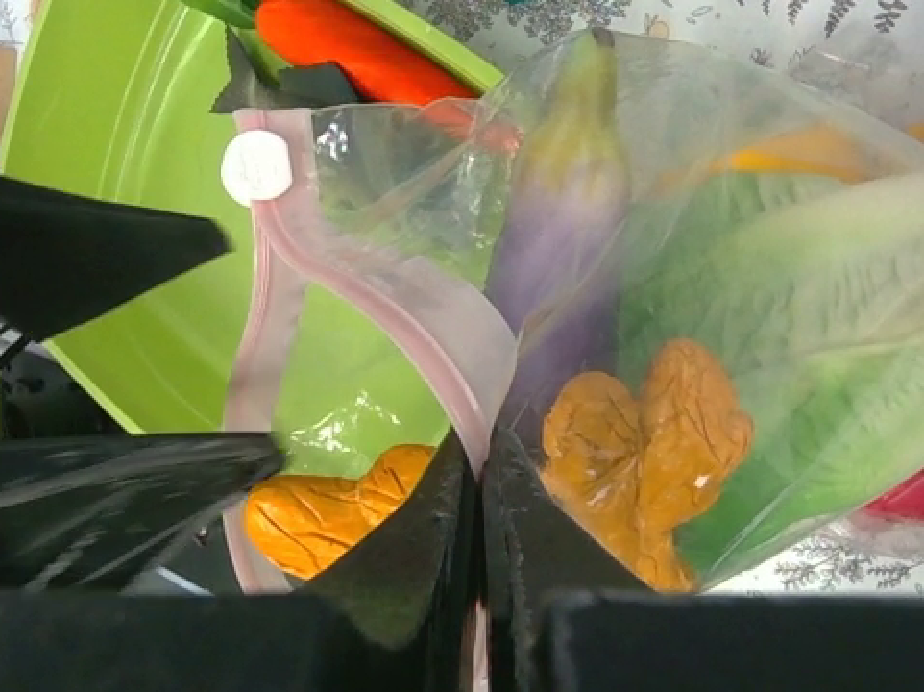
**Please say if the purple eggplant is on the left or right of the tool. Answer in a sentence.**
For alignment with the purple eggplant, the direction of travel is right.

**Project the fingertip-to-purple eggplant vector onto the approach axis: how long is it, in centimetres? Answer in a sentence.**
Along where the gripper points, the separation between its tips and the purple eggplant is 5.3 cm.

